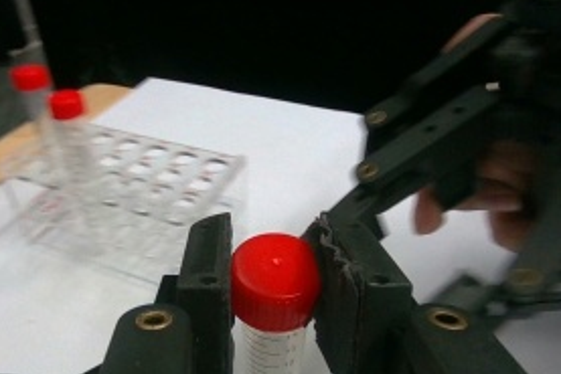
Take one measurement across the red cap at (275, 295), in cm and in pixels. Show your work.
Physical span ~ 1.9 cm
Opposite edges: (275, 233), (275, 330)
Span in the image = 330 - 233 = 97 px
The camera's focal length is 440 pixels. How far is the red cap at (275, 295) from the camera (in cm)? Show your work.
Distance from the camera = focal length * physical span / span in the image = 440 * 1.9 / 97 = 8.6 cm
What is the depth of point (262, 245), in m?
0.088
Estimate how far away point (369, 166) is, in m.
0.151
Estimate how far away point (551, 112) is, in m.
0.134
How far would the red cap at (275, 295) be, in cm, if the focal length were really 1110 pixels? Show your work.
Distance from the camera = focal length * physical span / span in the image = 1110 * 1.9 / 97 = 21.7 cm
